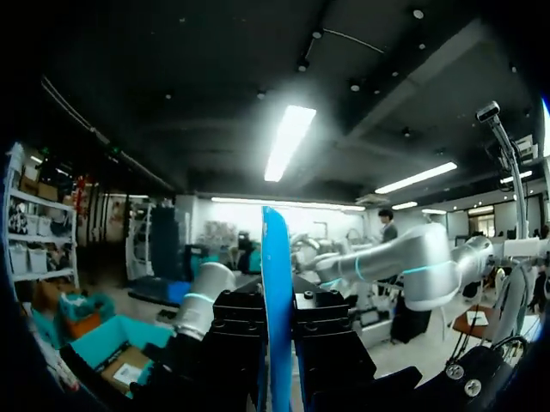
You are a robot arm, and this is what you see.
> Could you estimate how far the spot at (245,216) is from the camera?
around 528.9 centimeters
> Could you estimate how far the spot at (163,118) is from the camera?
around 236.4 centimeters
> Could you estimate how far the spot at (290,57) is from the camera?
around 143.6 centimeters
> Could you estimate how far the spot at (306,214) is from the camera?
around 538.2 centimeters
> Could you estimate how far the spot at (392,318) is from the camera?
around 146.9 centimeters
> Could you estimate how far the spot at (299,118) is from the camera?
around 160.1 centimeters
